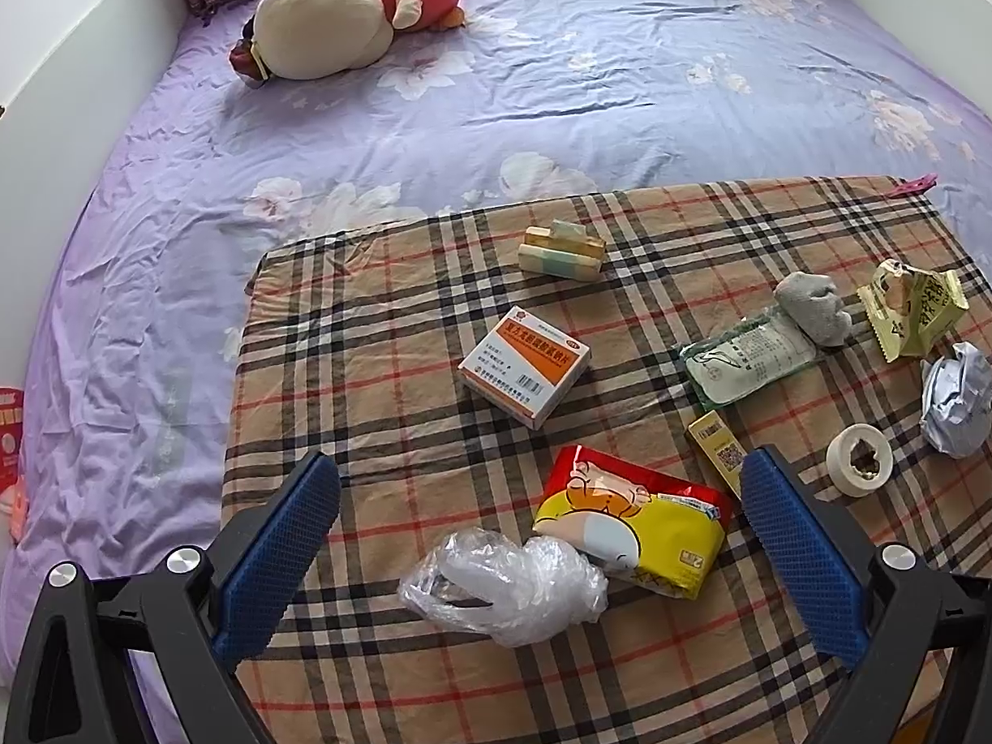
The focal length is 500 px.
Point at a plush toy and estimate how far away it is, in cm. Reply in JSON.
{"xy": [329, 18], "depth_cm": 78.7}
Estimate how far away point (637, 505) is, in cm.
21.0
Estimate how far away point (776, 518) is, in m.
0.092
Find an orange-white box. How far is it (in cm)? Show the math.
Location: (527, 362)
Edges: (485, 337), (565, 392)
Size in pixels = sqrt((565 - 485)^2 + (392 - 337)^2) = 97 px
Physical size: about 5.2 cm
Depth = focal length * physical size / size in pixels = 500 * 5.2 / 97 = 26.8 cm
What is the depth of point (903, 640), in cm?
4.5
